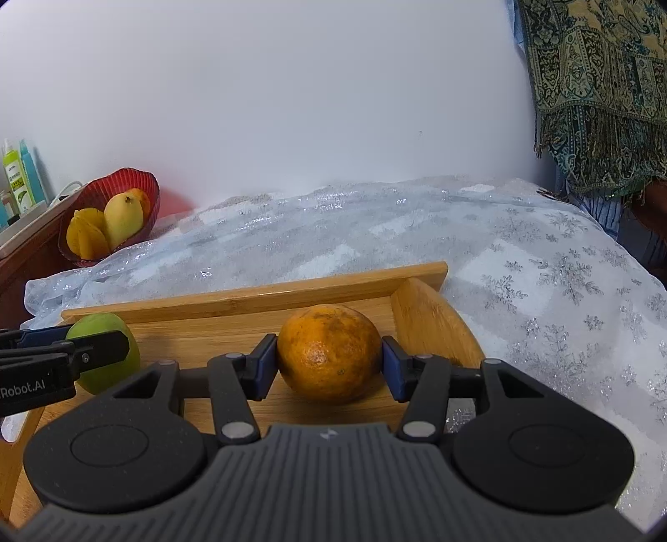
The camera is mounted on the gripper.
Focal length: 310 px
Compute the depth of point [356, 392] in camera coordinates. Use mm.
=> 122 mm
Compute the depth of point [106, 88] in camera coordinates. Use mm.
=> 439 mm
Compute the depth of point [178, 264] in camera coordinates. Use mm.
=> 346 mm
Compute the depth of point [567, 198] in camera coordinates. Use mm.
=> 389 mm
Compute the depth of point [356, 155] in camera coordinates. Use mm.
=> 534 mm
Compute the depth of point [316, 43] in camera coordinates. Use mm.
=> 422 mm
